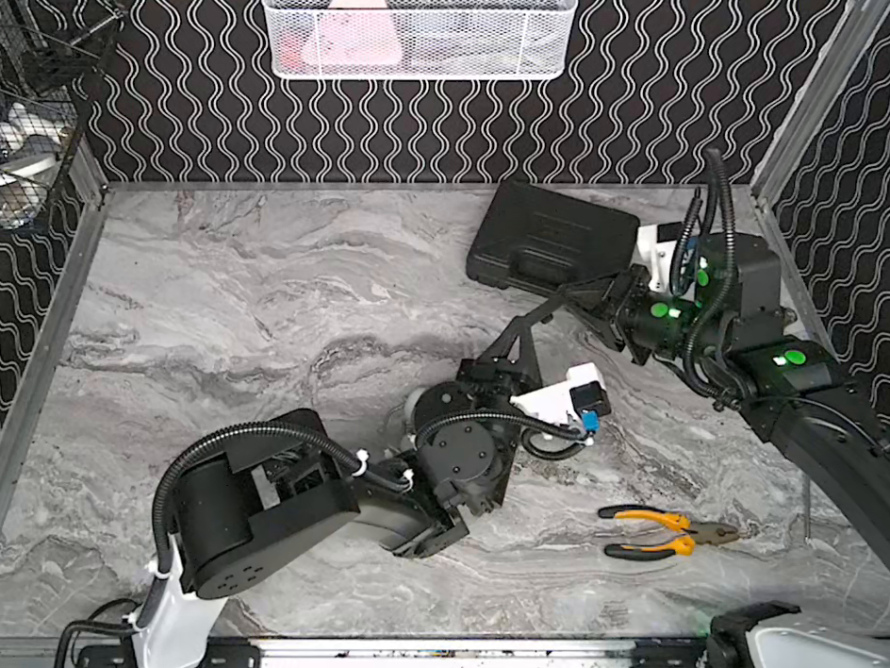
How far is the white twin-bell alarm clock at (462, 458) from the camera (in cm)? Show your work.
Edge pixels: (423, 478), (500, 439)
Physical span ≈ 7.7 cm
Span in pixels = √((500 − 423)² + (478 − 439)²) = 86 px
Focal length ≈ 700 px
Depth = focal length × physical span ÷ span in pixels = 700 × 7.7 ÷ 86 = 62.7 cm
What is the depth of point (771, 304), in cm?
59.9
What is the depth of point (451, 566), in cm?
84.2
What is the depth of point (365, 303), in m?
1.077
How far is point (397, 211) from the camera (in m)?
1.199
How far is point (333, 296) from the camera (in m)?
1.089
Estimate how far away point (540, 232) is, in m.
1.089
